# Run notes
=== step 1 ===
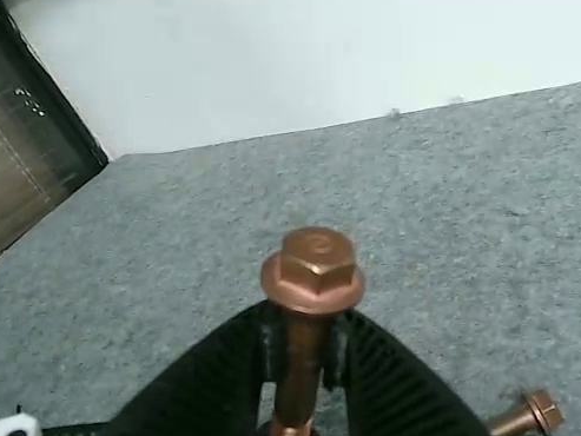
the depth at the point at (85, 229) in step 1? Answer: Approximately 61.2cm.
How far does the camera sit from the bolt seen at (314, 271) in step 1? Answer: 9.6cm, roughly.
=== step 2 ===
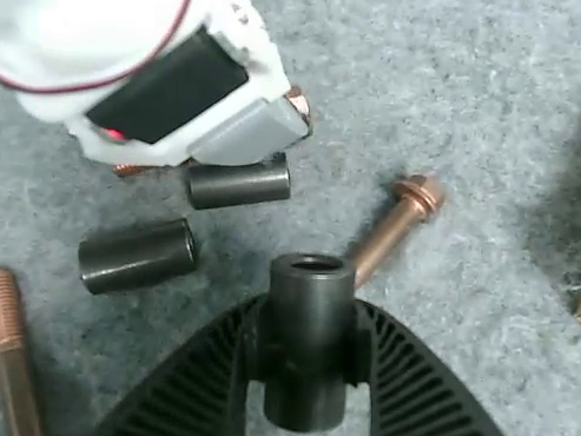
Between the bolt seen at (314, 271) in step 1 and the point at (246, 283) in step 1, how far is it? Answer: Just about 29.0cm.
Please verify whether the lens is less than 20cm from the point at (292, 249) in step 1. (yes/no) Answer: yes
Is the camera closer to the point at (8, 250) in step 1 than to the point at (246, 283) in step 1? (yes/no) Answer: no
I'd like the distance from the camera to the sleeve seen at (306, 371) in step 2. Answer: Looks like 11.3cm.
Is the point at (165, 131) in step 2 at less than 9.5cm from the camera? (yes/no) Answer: no
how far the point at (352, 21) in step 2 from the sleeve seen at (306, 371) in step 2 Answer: About 16.7cm.
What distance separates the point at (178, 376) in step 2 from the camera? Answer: The depth is 9.6cm.
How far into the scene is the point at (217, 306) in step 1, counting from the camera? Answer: That's 37.5cm.
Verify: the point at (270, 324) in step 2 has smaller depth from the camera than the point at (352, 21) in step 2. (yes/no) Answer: yes
